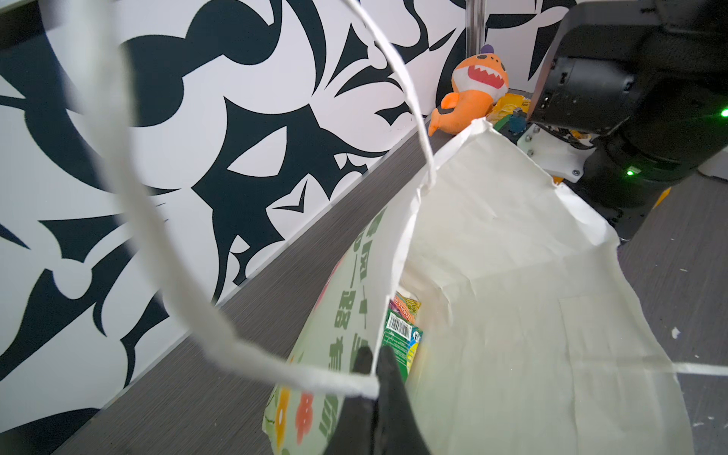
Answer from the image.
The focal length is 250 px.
How far from the camera would you say the spot at x=99, y=403 is (millimetres)?
Answer:
414 mm, roughly.
How far from the camera would you say the spot at x=90, y=161 is (millimetres)?
Answer:
304 mm, roughly.
How far from the camera would you say the spot at x=85, y=250 is (millimetres)?
Answer:
333 mm, roughly.
